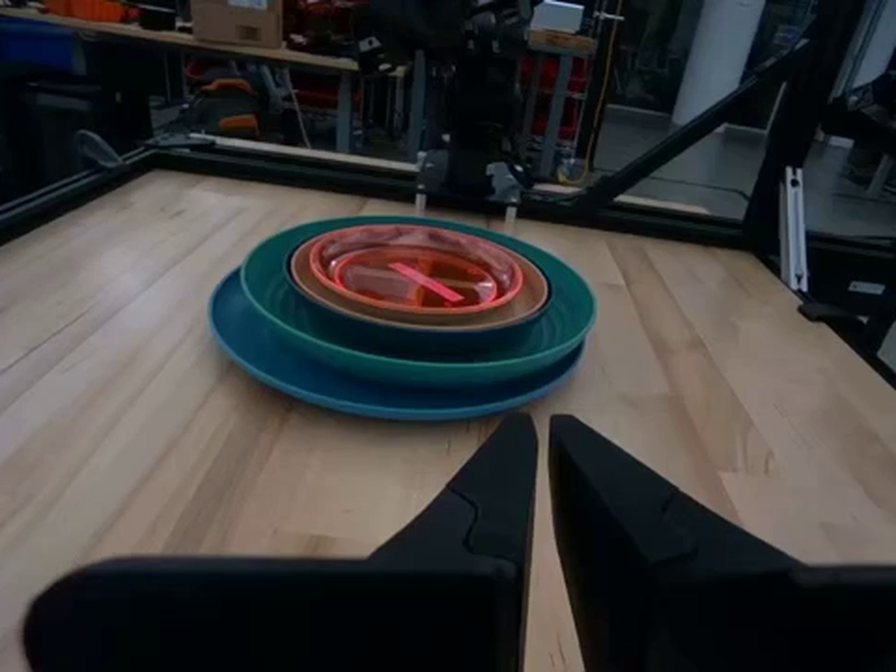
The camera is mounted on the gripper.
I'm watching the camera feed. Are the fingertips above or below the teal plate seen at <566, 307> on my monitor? The fingertips appear below the teal plate seen at <566, 307> in the 2D image.
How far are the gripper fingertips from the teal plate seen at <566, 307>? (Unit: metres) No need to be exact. Estimated at 0.35 m.
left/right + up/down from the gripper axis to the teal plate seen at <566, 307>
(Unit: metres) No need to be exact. To line the gripper up with the teal plate seen at <566, 307> in its own frame, it should move 0.04 m to the right and 0.07 m down.
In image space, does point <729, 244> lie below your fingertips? No.
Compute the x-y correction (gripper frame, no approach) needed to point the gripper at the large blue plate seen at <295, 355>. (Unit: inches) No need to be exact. Move the gripper 5 in to the left and 3 in down.
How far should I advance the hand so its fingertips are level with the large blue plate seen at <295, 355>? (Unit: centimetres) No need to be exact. Around 24 cm to go.
